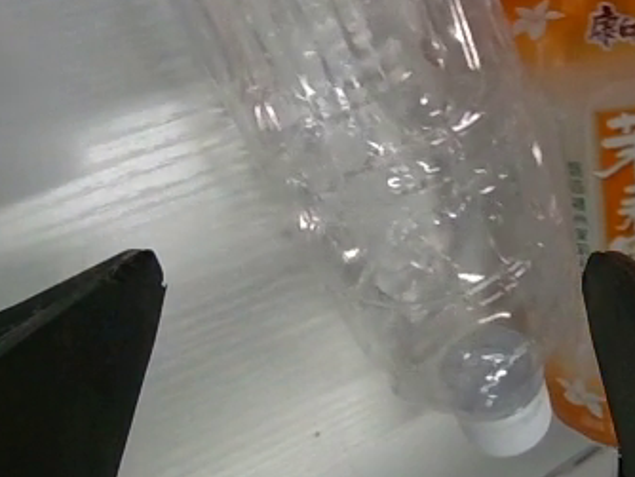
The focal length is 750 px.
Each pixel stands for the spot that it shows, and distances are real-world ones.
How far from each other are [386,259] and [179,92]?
0.083m

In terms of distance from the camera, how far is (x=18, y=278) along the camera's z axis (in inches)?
7.02

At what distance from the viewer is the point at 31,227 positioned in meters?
0.174

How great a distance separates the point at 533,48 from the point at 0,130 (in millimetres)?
120

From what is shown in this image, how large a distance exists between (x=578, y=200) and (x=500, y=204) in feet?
0.069

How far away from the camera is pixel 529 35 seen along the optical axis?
17.1 centimetres

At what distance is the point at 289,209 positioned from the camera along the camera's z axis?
20.4cm

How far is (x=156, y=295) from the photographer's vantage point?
0.154 meters

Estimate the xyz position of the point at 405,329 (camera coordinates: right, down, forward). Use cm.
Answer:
(2.8, 2.8, 23.5)

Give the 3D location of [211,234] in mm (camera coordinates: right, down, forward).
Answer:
(-27, -1, 197)

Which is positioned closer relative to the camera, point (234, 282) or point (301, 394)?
point (234, 282)

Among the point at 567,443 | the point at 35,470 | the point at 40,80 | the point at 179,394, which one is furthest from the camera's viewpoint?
the point at 567,443

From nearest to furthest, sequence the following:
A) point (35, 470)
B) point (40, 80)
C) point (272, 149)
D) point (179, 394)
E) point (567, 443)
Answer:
1. point (35, 470)
2. point (40, 80)
3. point (272, 149)
4. point (179, 394)
5. point (567, 443)

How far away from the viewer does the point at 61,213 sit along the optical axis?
0.578 ft

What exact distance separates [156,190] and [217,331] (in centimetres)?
4.7

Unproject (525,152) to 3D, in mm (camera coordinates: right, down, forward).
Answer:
(54, -22, 189)

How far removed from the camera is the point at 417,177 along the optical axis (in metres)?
0.215

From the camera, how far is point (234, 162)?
191 mm

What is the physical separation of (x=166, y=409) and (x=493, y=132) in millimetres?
117

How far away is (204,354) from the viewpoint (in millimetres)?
212

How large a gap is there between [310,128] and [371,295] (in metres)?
0.060

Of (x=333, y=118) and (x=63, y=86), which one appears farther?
(x=333, y=118)

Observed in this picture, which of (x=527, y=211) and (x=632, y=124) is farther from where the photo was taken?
(x=527, y=211)
